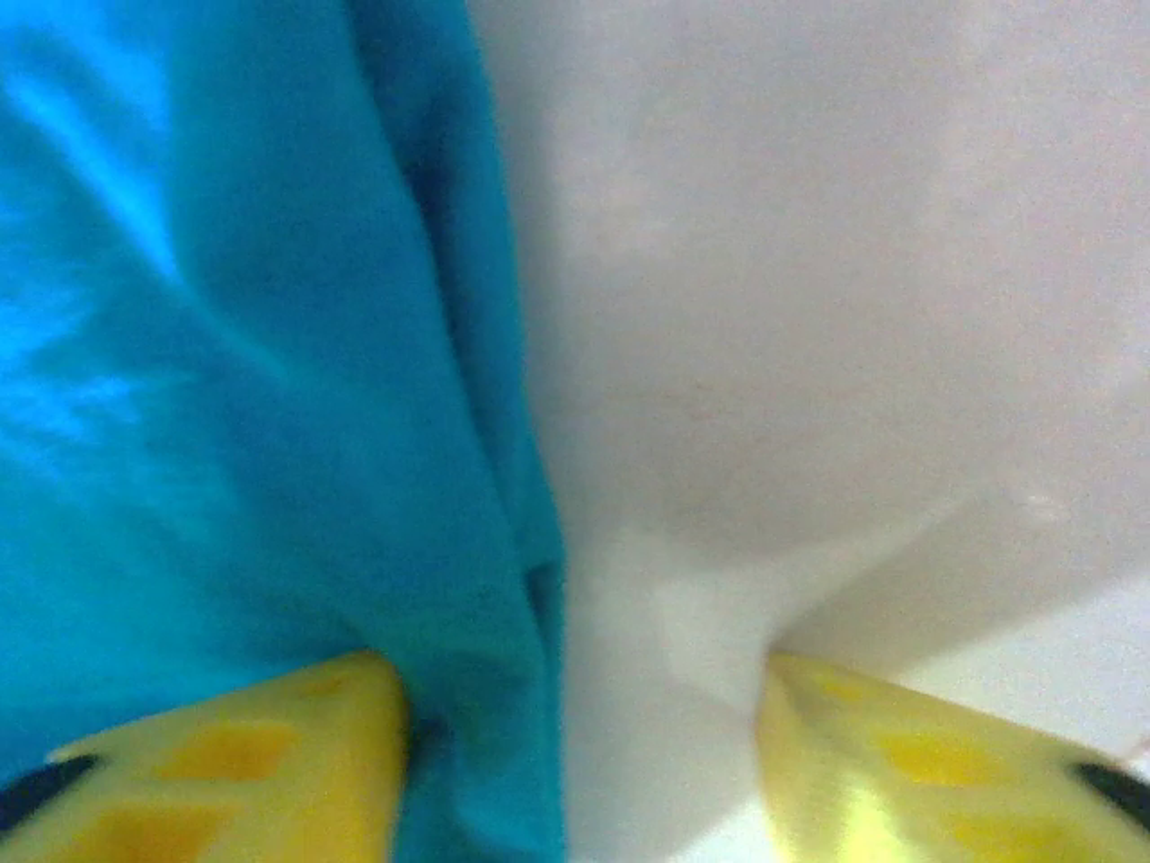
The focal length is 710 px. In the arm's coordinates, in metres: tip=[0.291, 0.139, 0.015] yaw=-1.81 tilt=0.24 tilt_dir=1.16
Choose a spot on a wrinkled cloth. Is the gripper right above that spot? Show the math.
Wrinkled cloth: at (270, 462)
Going straight down, the gripper lands at: (581, 684)
Gap right in the picture: about -0.032 m
Gap up in the picture: about 0.034 m
Picture right, in the arm's axes = (cos(yaw), sin(yaw)) = (cos(-1.81), sin(-1.81)) = (-0.237, -0.972)
Picture up, in the arm's axes = (-sin(yaw), cos(yaw)) = (0.972, -0.237)
Move = gap right * picture right + gap up * picture up = -0.032 * (-0.237, -0.972) + 0.034 * (0.972, -0.237) = (0.041, 0.023) m
Target = tip + move = (0.291, 0.139) + (0.041, 0.023) = (0.332, 0.162) m
Distance to move = sqrt(0.041^2 + 0.023^2) = 0.047 m
Lined up (within 0.02 m)? 0.047 >= 0.02, so no
